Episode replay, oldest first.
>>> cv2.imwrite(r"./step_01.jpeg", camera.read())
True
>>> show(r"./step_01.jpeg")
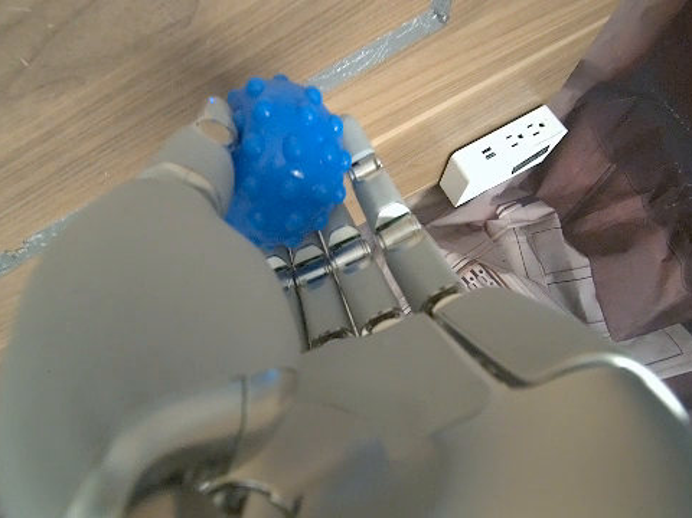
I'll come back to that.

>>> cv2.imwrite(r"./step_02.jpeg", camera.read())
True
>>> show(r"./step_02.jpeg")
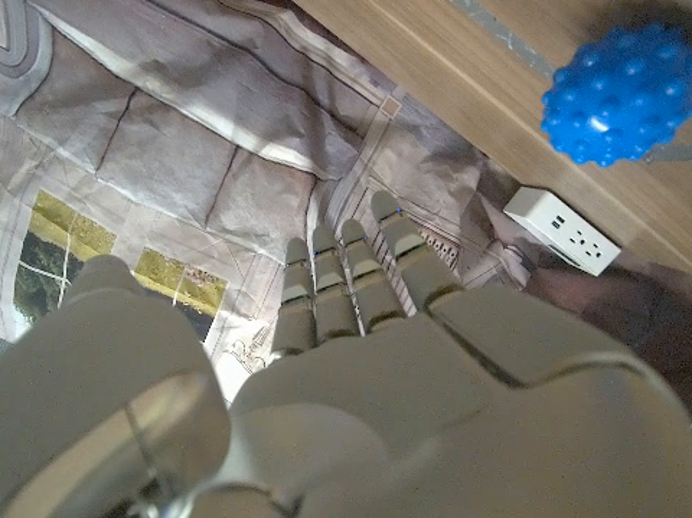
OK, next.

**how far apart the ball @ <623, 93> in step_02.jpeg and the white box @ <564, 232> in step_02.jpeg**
14.7 inches

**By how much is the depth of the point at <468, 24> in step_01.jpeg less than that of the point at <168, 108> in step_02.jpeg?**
8.2 inches

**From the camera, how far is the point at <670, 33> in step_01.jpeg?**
20.1 inches

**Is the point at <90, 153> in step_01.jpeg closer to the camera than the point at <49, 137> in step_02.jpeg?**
Yep

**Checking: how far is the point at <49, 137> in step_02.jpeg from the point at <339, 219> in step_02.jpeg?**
19.5 inches

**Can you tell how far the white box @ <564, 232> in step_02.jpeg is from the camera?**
19.5 inches

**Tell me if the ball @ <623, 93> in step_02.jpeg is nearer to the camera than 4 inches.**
Nope

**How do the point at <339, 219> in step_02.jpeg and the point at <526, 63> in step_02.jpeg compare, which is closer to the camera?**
The point at <526, 63> in step_02.jpeg

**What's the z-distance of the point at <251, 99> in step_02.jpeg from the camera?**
20.0 inches

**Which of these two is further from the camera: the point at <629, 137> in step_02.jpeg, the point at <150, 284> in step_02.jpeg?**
The point at <150, 284> in step_02.jpeg

